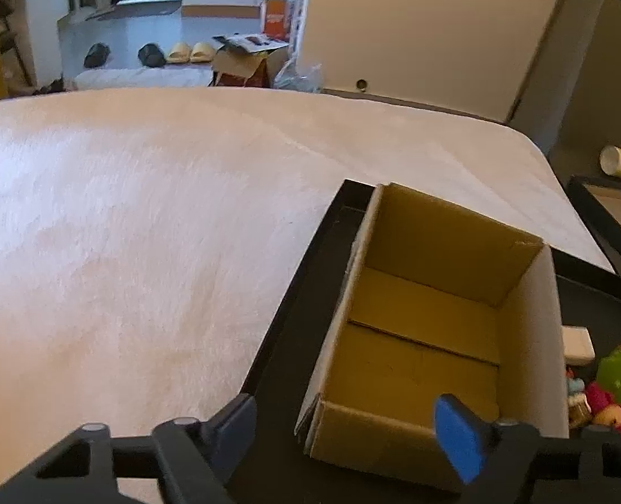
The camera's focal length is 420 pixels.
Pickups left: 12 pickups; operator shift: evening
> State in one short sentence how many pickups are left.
There are 12 pickups left.
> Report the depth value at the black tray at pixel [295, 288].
13.9 inches
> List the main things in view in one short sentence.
An open cardboard box, a black tray, a large pale covered surface, some small colorful objects, footwear on the floor and two dark gripper fingers are in view.
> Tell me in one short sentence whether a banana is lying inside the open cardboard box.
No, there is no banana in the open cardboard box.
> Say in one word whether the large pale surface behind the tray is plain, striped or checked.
Plain
